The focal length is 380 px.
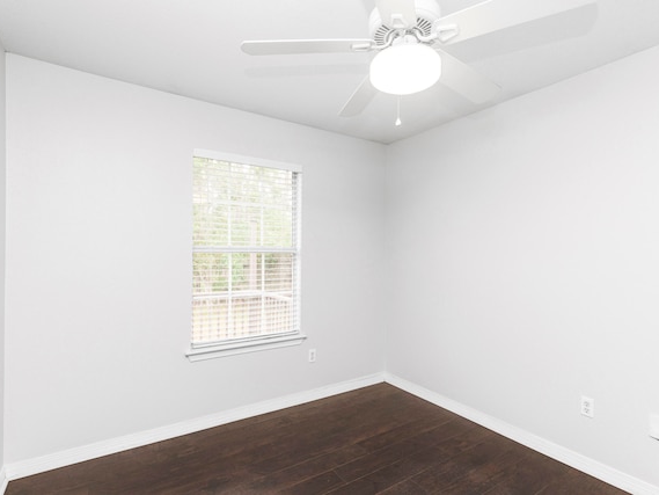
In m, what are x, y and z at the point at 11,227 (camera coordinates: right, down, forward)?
(-1.91, -0.12, 2.35)

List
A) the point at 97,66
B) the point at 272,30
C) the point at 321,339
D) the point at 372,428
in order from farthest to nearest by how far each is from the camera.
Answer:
the point at 321,339 > the point at 372,428 > the point at 97,66 > the point at 272,30

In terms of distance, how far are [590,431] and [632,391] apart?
1.30 feet

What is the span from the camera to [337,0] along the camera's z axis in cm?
179

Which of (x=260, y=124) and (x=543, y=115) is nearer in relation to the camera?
(x=543, y=115)

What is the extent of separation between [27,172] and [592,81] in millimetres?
3583

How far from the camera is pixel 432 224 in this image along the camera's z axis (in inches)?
140

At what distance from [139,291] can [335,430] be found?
5.87 feet

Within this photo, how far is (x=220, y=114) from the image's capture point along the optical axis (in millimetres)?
3102

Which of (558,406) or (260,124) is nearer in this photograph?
(558,406)

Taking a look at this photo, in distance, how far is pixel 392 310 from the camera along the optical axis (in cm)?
401

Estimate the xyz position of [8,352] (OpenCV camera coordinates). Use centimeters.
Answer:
(-192, 63, 234)

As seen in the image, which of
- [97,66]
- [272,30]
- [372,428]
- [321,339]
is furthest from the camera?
[321,339]

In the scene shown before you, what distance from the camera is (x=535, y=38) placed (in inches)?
82.5

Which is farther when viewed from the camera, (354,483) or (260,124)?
(260,124)

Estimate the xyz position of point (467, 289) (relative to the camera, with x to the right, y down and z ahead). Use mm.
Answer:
(1168, 353, 3233)

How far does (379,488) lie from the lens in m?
2.26

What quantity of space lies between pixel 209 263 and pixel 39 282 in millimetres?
1077

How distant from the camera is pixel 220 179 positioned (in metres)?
3.13

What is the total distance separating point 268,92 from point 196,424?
2561 millimetres

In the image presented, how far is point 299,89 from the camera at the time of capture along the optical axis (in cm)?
279

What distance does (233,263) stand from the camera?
3216mm

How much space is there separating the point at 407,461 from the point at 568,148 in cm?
235
